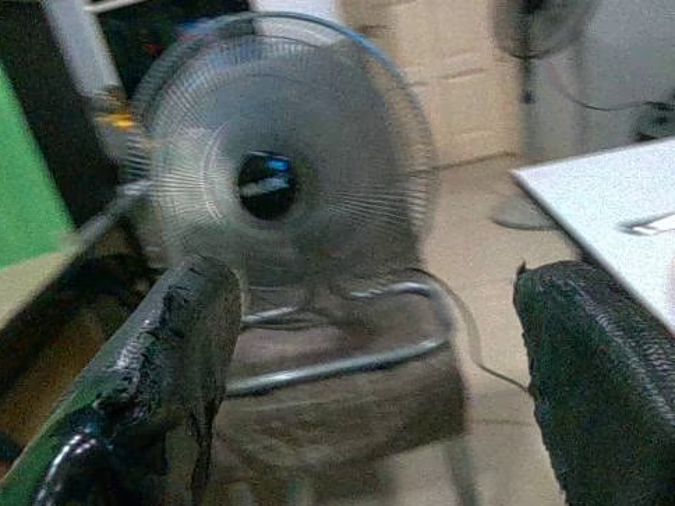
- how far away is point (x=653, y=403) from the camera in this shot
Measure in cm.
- Point (x=653, y=403) sits about 6.2 centimeters away.
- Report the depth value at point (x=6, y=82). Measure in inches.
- I'd estimate 28.7 inches.
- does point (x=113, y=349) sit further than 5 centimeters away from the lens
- Yep
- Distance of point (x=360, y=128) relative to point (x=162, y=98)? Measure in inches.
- Close to 11.5 inches.
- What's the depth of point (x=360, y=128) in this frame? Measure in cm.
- Roughly 79.1 centimeters from the viewpoint.
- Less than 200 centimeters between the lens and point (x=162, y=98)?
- Yep
